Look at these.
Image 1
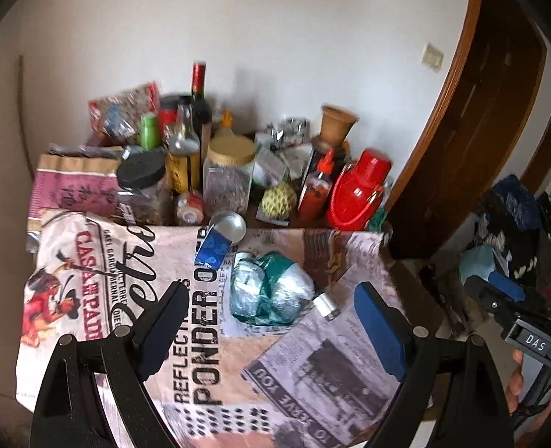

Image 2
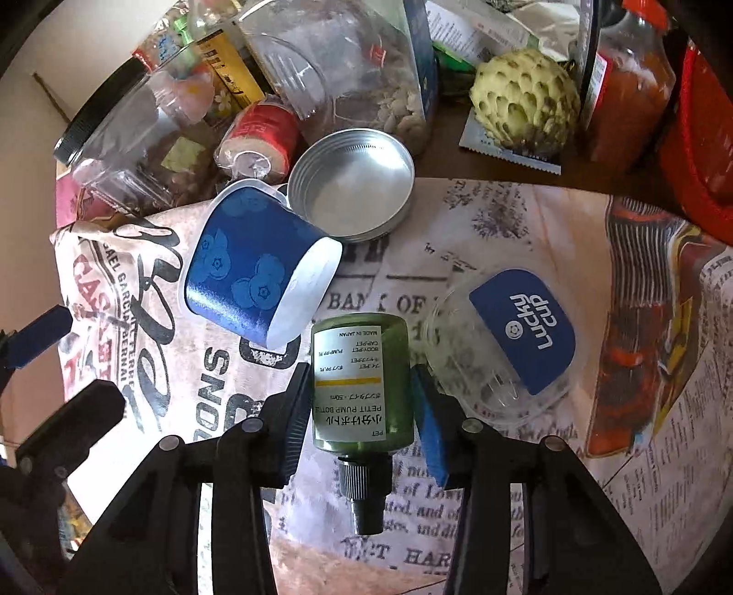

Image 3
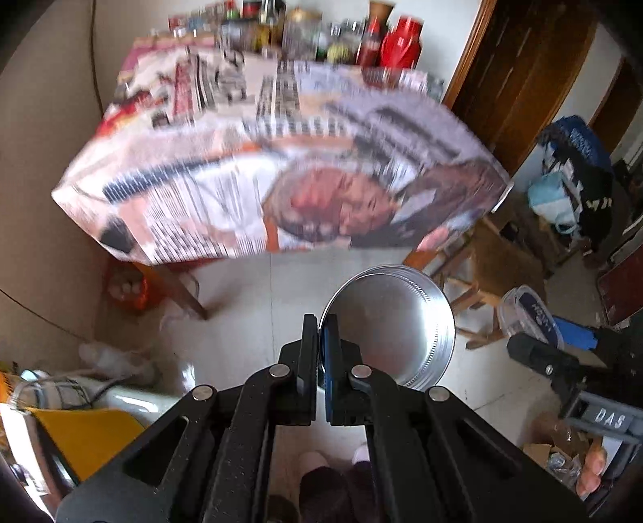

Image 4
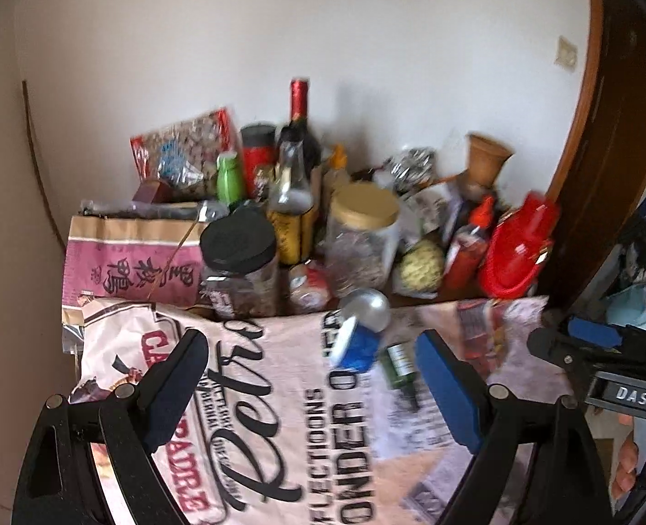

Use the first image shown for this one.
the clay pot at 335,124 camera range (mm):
423
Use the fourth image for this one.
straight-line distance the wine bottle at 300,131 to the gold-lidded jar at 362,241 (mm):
163
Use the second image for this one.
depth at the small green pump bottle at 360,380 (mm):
99
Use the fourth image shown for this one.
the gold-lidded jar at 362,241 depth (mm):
356
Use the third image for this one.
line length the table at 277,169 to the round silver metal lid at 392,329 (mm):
223
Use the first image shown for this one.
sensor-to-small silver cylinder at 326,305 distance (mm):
348
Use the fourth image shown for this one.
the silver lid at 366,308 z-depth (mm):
398
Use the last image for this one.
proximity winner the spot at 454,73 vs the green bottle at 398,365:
green bottle at 398,365
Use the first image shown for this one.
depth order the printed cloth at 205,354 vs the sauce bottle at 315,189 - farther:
sauce bottle
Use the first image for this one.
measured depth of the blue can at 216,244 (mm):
350
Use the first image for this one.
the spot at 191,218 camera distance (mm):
421
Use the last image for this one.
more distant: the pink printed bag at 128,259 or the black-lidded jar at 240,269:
pink printed bag
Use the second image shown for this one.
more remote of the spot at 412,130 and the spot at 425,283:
spot at 412,130
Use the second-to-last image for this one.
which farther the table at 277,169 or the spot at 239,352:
spot at 239,352
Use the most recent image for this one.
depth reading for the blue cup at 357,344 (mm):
306
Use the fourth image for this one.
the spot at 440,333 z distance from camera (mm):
388
